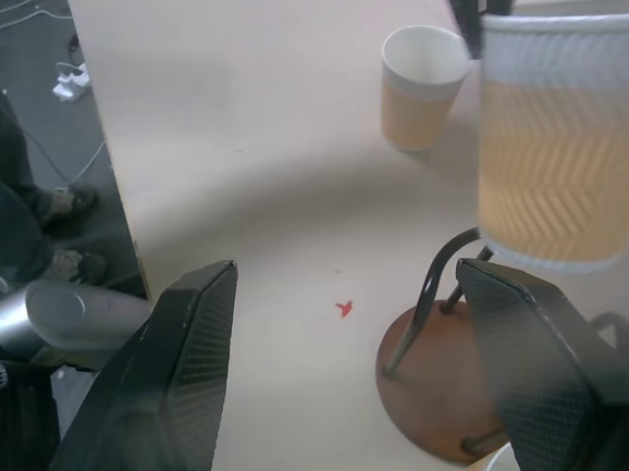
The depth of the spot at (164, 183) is 37.9 centimeters.
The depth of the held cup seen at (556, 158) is 14.1 centimeters.
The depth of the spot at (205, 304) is 7.6 centimeters.
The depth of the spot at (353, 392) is 28.6 centimeters.
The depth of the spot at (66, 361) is 43.0 centimeters.
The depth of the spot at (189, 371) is 6.7 centimeters.
